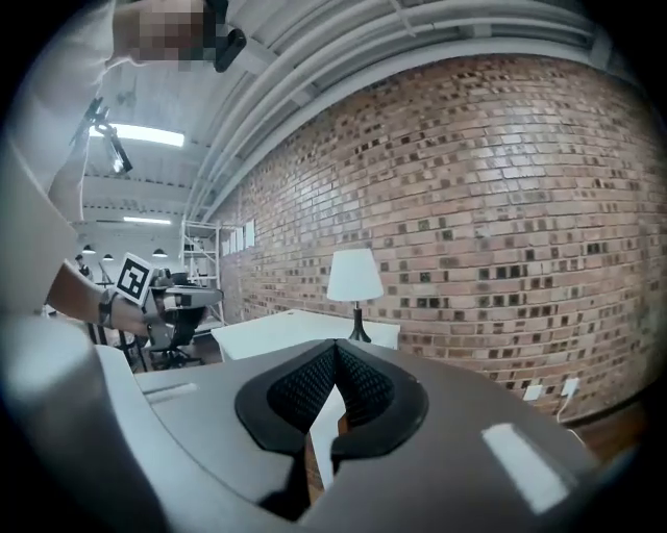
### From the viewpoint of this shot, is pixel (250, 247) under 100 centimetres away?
Nope.

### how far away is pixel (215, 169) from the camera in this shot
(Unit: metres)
1.718 metres.

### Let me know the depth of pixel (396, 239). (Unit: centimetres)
74.2 centimetres.

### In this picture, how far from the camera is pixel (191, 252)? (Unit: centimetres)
194.7 centimetres.

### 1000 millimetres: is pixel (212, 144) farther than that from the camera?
Yep.

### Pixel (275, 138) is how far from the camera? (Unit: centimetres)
140.4 centimetres.

